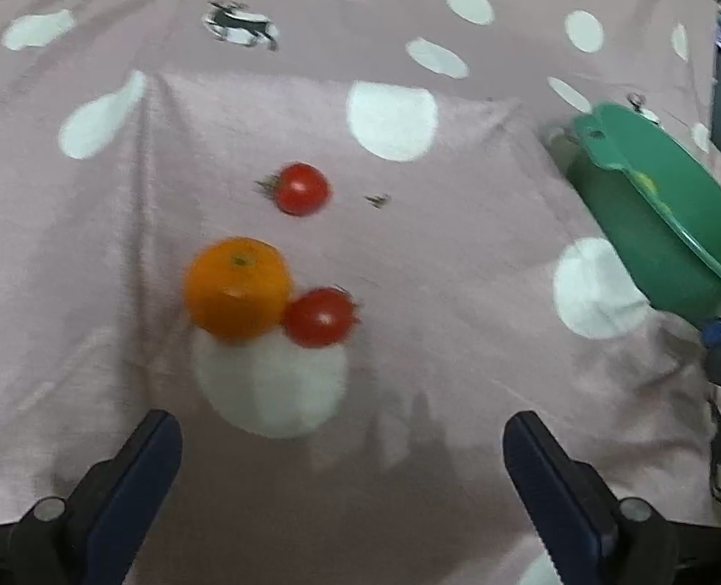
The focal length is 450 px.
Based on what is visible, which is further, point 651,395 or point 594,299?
point 594,299

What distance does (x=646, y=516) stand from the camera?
0.209ft

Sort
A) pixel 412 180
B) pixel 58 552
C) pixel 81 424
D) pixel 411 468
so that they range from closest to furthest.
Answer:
pixel 58 552 < pixel 81 424 < pixel 411 468 < pixel 412 180

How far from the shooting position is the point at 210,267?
0.163 m

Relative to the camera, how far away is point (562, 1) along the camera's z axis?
0.537 meters

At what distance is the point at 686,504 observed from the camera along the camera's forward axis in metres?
0.167

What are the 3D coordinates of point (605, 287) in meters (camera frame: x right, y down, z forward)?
(0.151, -0.003, 0.250)

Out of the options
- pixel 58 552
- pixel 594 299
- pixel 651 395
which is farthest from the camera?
pixel 594 299

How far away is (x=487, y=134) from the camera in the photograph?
0.315m

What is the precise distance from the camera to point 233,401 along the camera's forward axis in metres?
0.168

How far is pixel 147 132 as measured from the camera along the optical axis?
20.8 cm

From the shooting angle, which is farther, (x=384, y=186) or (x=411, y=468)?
(x=384, y=186)

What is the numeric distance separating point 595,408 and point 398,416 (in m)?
0.115

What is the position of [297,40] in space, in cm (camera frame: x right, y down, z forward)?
(-5.4, -22.3, 35.2)

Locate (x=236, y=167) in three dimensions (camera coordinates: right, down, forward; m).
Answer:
(-0.069, -0.069, 0.237)

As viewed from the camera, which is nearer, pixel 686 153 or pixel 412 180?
pixel 412 180

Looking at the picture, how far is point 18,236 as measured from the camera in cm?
17.3

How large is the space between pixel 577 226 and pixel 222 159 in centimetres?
22.2

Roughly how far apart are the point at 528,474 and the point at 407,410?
0.101 metres

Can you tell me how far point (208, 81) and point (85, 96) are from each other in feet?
0.293

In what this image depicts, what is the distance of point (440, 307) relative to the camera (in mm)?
230

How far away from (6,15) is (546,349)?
51.6 centimetres
